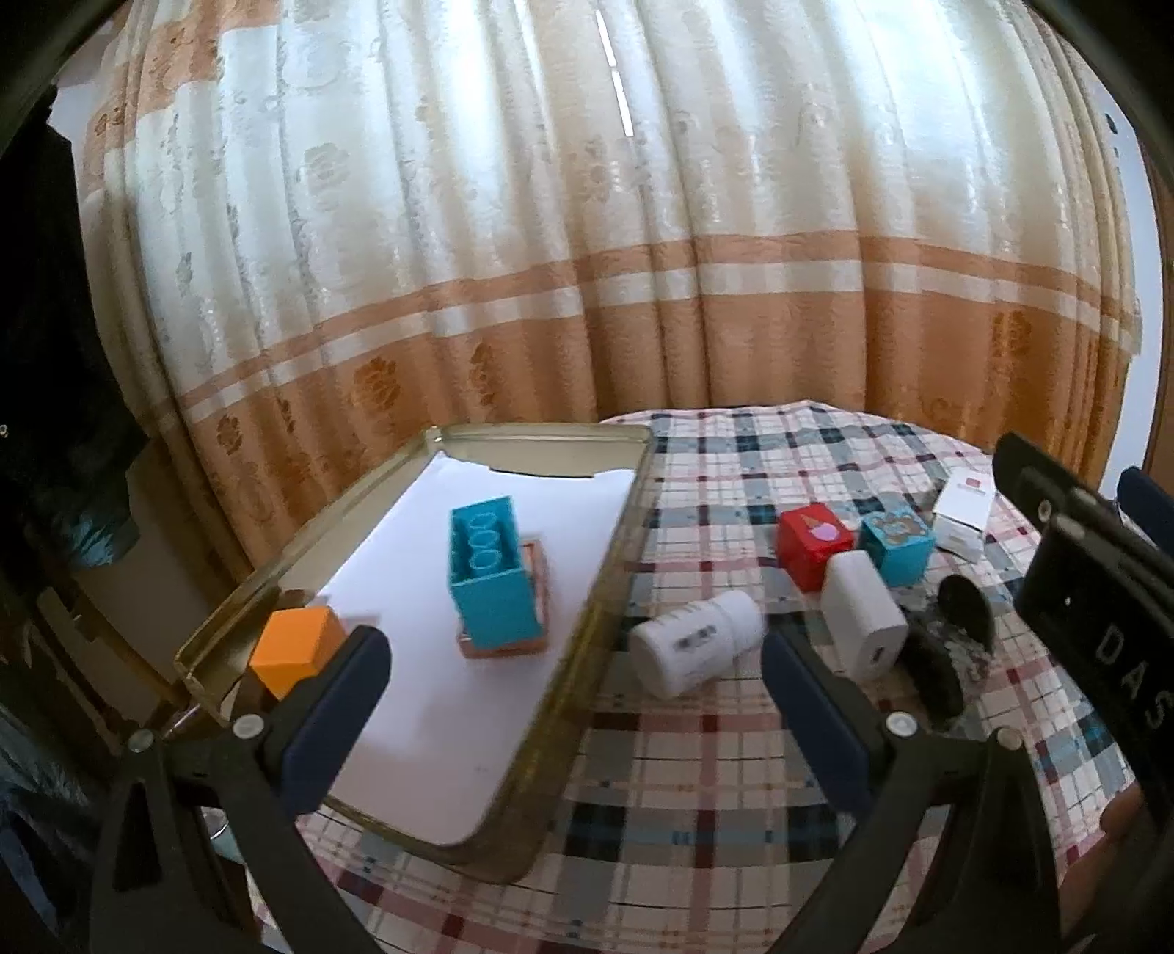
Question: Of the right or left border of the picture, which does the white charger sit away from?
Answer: left

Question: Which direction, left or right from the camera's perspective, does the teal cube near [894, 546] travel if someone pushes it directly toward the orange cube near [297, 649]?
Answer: left

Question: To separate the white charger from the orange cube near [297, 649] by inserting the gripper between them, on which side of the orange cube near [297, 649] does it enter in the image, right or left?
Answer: right

